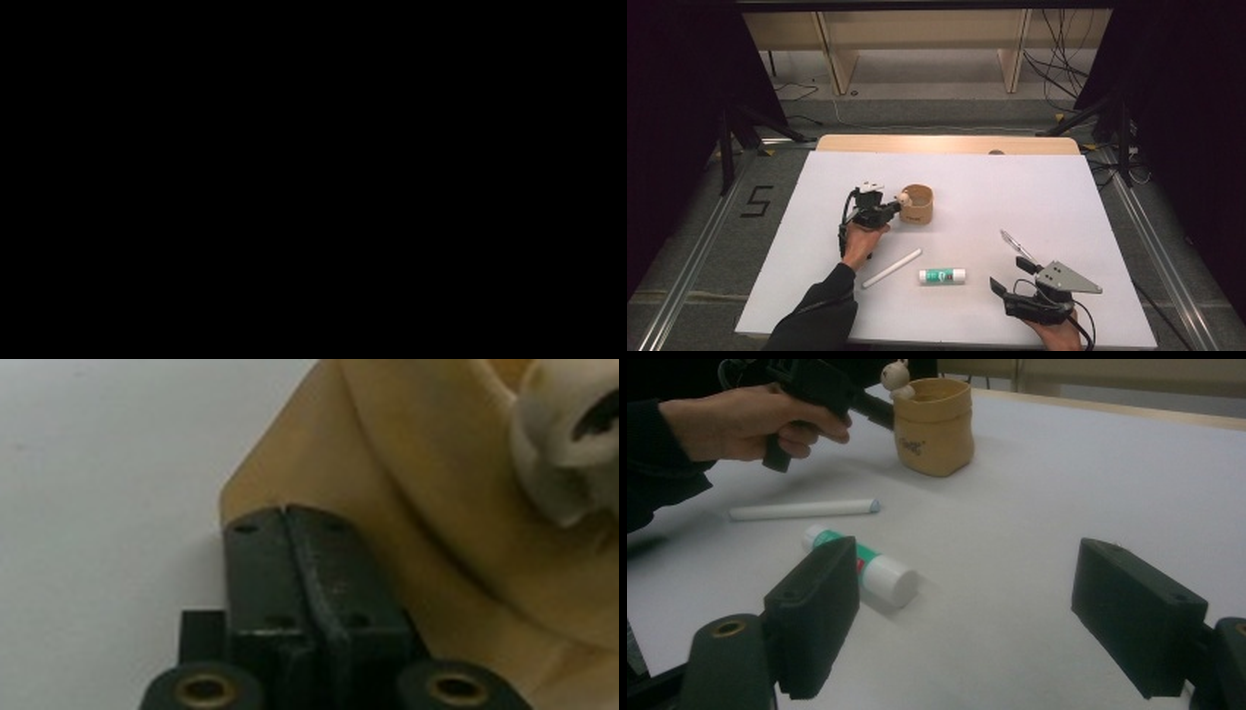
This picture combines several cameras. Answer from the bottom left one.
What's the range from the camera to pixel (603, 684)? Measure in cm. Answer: 9.6 cm
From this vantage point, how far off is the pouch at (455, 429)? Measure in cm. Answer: 8.4 cm
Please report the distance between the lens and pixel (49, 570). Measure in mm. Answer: 138 mm
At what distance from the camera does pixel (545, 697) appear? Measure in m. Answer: 0.097 m
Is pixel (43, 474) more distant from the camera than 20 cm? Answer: no
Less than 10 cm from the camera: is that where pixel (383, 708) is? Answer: yes
